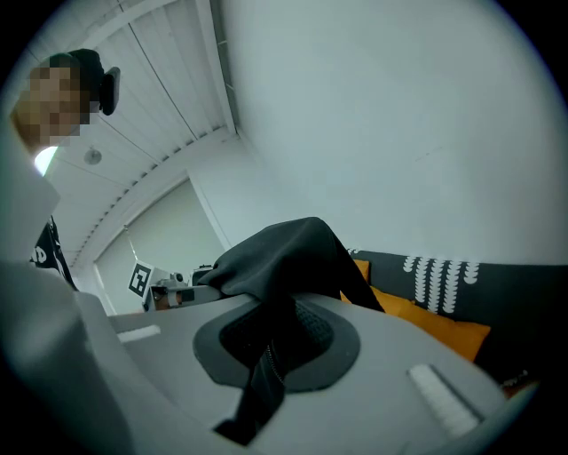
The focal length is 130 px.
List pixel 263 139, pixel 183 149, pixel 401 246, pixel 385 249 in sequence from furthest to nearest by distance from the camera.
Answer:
pixel 183 149 → pixel 263 139 → pixel 385 249 → pixel 401 246

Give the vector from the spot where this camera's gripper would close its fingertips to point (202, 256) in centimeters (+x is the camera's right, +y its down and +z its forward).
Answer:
(-124.7, 42.4, 178.2)

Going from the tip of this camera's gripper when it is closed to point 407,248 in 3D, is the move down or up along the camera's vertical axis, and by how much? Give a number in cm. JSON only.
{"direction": "down", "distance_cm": 4.7}

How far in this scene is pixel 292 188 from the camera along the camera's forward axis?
1332 millimetres

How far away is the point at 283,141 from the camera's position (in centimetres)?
98.9

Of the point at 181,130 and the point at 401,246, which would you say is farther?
the point at 181,130

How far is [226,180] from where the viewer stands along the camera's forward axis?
185.0 cm

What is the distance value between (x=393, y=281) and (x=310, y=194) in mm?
828

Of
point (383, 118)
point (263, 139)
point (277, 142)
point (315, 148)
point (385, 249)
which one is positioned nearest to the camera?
point (383, 118)

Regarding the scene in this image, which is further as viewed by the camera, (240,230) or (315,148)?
(240,230)

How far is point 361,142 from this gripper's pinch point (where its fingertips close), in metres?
0.602

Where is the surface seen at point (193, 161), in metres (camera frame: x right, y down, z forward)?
(-1.419, -1.026, 1.787)

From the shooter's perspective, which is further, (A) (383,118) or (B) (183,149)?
(B) (183,149)

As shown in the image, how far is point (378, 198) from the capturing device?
0.512m

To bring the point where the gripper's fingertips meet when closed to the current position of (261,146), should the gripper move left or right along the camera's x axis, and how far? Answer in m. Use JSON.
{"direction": "left", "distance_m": 0.255}

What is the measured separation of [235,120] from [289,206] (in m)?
1.715

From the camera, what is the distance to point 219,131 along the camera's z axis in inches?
72.05

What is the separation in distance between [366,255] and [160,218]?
112.95 inches

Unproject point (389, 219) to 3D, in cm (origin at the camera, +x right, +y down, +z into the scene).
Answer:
(47.2, -2.6, 50.8)

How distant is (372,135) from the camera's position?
38.2cm

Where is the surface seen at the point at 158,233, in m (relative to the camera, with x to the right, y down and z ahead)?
(-2.147, 0.129, 1.820)

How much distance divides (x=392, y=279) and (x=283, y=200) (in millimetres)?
1506

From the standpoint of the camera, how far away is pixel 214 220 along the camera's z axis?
179.9 cm

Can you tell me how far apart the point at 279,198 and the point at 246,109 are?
1208 millimetres

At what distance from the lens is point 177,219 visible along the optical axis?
187.8 centimetres

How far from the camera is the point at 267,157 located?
1.504m

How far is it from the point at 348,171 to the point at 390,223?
0.313 meters
